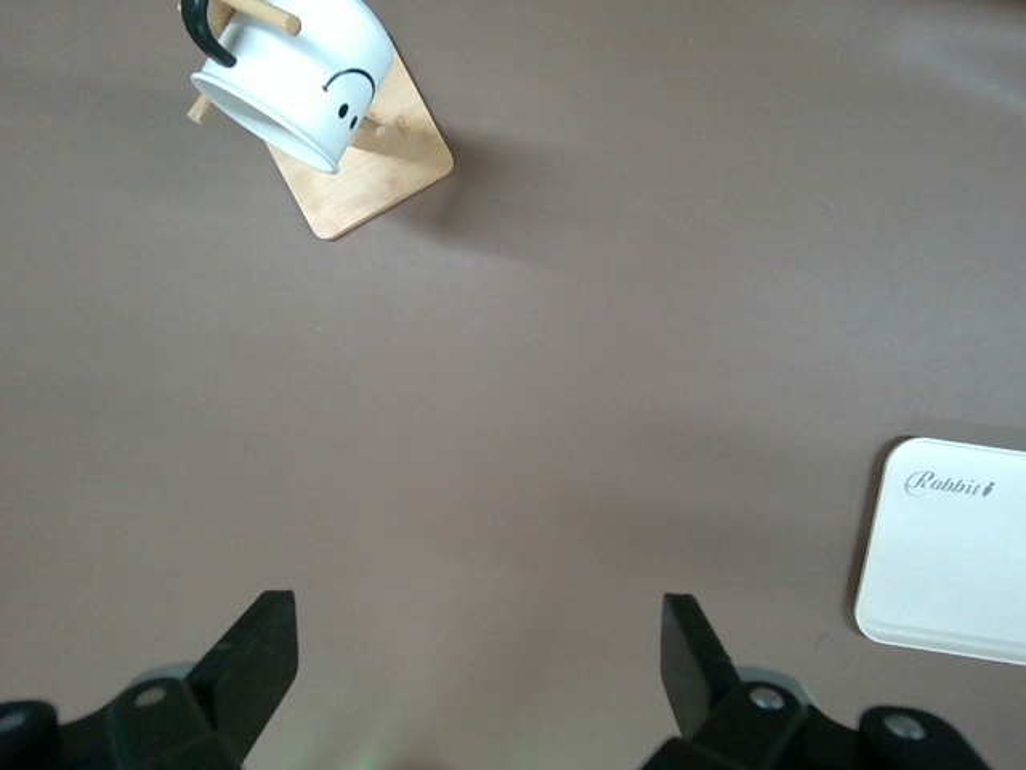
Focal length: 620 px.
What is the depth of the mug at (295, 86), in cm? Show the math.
Actual size ~ 10.4 cm
Endpoints: (196, 86), (379, 86)
Size in pixels = 379 - 196 = 183 px
Distance = focal length * actual size / size in pixels = 620 * 10.4 / 183 = 35.2 cm
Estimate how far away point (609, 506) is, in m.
0.66
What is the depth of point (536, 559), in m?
0.67
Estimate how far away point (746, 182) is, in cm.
61.4
